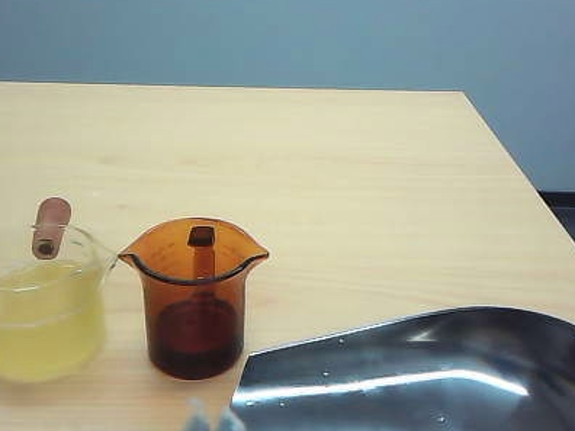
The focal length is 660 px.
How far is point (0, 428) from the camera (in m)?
0.30
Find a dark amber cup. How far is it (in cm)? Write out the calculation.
Location: (195, 261)
Edge pixels: (183, 220), (227, 367)
Size in the image = √((227 - 183)² + (367 - 220)²) = 153 px
Actual size ≈ 7.8 cm
Distance from the camera = focal length × actual size / size in the image = 660 × 7.8 / 153 = 33.6 cm
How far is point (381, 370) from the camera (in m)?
0.30
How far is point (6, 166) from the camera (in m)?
0.54
